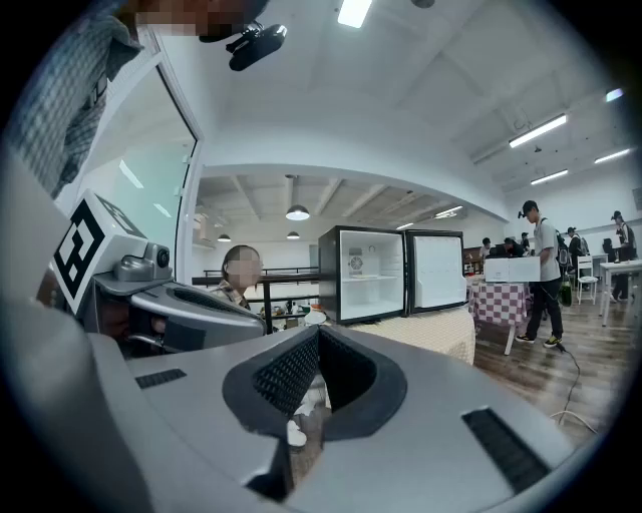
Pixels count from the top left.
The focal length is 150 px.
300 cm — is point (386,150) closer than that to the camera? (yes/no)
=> Yes.
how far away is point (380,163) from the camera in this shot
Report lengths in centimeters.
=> 184.4 cm, roughly.
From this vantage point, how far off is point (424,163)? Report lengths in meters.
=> 1.986 m or so.
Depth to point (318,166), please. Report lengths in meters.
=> About 1.676 m.
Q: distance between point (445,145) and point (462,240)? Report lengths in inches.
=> Approximately 111.1 in.
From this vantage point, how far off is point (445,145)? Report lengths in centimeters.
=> Maybe 203.6 cm.
